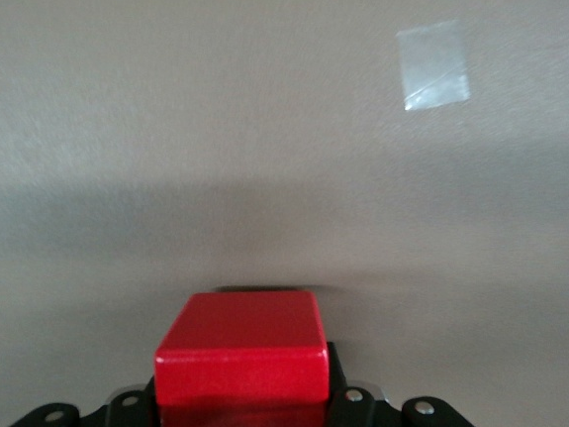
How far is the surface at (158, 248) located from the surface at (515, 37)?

0.162 metres

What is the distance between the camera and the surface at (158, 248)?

0.160 metres

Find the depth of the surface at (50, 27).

0.149 metres

